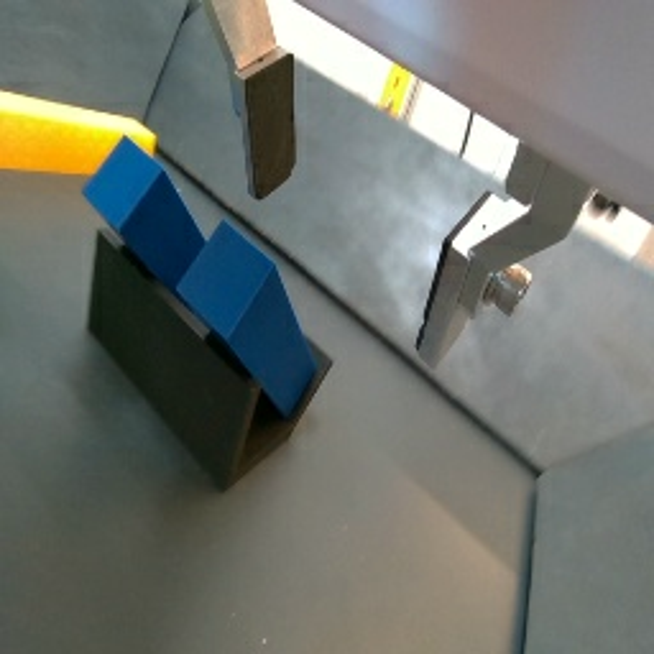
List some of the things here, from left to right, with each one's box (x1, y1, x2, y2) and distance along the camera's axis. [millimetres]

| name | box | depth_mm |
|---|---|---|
| yellow block | [0, 92, 156, 174] | 336 |
| blue block | [84, 138, 204, 289] | 183 |
| black rectangular holder | [89, 230, 332, 488] | 195 |
| blue block | [176, 222, 317, 416] | 159 |
| yellow block | [378, 64, 414, 118] | 532 |

